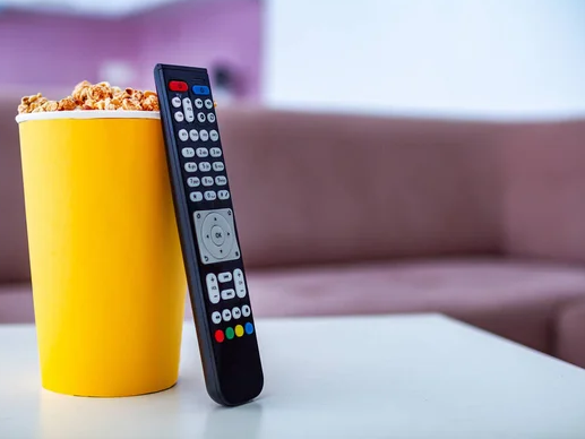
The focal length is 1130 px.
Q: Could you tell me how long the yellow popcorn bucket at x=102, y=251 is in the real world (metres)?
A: 0.187 metres.
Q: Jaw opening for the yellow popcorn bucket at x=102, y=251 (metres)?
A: 0.099 metres.
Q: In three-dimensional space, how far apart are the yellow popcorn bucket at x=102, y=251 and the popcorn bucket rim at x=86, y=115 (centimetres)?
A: 8.9 centimetres.
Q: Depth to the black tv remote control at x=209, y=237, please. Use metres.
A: 0.745 metres.
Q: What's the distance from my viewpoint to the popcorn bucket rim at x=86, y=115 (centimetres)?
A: 73.6 centimetres.
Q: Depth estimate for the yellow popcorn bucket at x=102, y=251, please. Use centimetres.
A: 74.2 centimetres.
